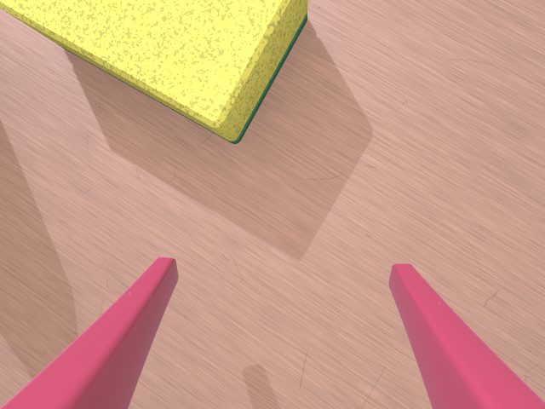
distance from camera to the sponge near (179, 49)?
=> About 12.0 cm.
camera to the spot at pixel (40, 214) distance pls
=> About 16.6 cm.
What depth would a depth sensor at the camera report for the spot at pixel (124, 20)?
=> About 12.2 cm.
What is the distance between the camera and the spot at pixel (519, 234)?
=> About 14.2 cm.
how far away is the spot at pixel (123, 142) from the camera in this shot
=> About 16.1 cm.
